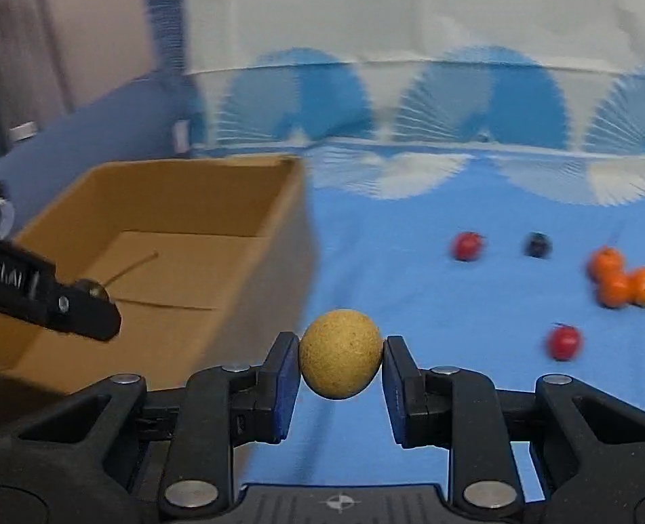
Q: What's the z-distance of the box at column 184, row 208 from the camera?
A: About 23.4 inches
Q: How far is the surface at column 136, row 55 from me, looking through this camera?
A: About 40.8 inches
Q: what depth is the surface at column 220, row 220 at
A: About 23.3 inches
Q: What's the camera's distance to the surface at column 559, row 67?
A: About 25.0 inches
Q: How far is the surface at column 485, row 127 from where the picture was taken?
A: About 27.8 inches
Q: Please tell me the depth of the surface at column 34, row 30 as seen from the camera.
A: About 37.4 inches
Q: How far away does the surface at column 374, row 95 sit from the point where this was shot?
A: About 28.7 inches
Q: Has the surface at column 354, row 184 got more than 19 inches of space between it and the camera? True or false?
A: True
